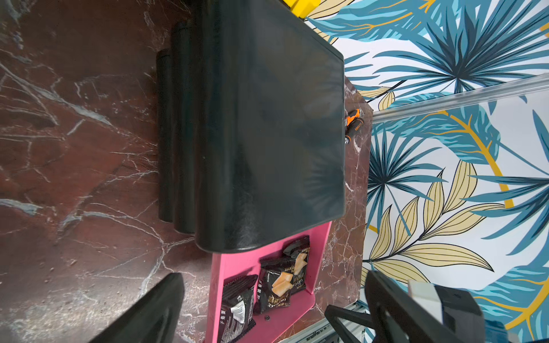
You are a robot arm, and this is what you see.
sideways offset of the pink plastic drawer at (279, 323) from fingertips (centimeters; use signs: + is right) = +0.8
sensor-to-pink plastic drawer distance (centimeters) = 25.5
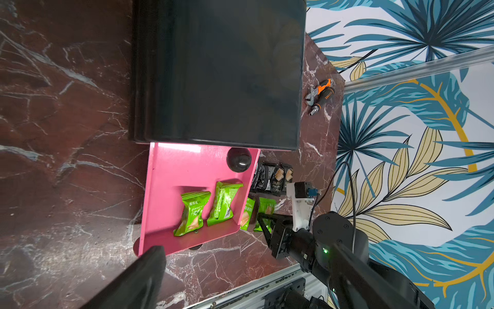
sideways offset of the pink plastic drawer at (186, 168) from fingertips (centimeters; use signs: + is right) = -9.1
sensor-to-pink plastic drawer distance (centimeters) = 26.2
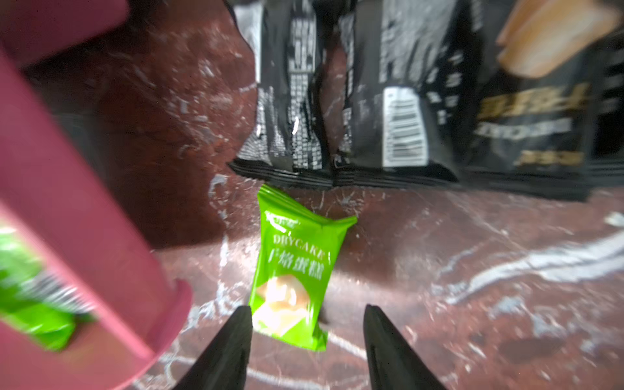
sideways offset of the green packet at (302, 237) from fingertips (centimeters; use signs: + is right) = -0.3
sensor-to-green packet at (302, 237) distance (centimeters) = 10.7
